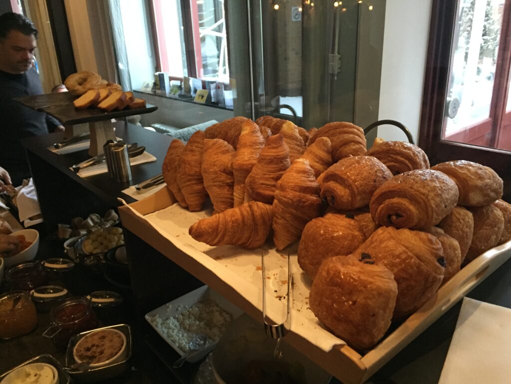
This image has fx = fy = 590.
Which has the larger distance to the camera, the metal serving tongs @ (268, 318) or the cottage cheese in dish? Answer in a sentence.
=> Of the metal serving tongs @ (268, 318) and the cottage cheese in dish, the more remote from the camera is the cottage cheese in dish.
dist the wooden tray @ (75, 114) to the golden croissant @ (295, 203), in feet? Answer in a sentence.
=> Measured in 3D, the distance from the wooden tray @ (75, 114) to the golden croissant @ (295, 203) is 3.0 feet.
is the wooden tray @ (75, 114) further away than 10 feet from cam
=> No.
